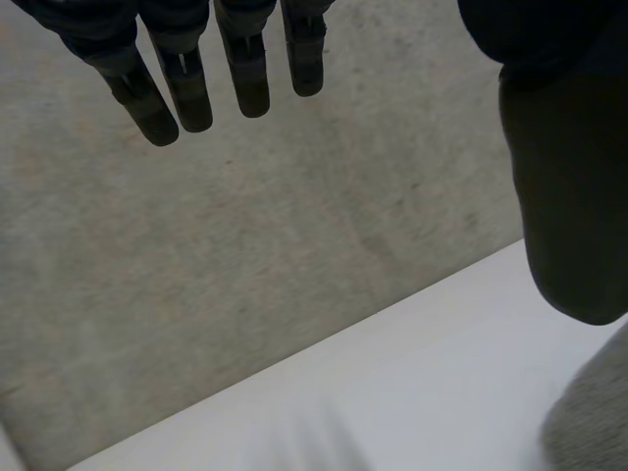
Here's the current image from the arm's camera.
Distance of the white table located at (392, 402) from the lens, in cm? 38.0 cm.
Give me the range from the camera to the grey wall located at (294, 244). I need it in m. 0.614 m.
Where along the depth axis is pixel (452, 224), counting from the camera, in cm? 67.2 cm.
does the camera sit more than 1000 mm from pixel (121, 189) No.
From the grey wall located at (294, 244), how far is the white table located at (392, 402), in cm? 30.0 cm.
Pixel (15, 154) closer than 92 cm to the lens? Yes.
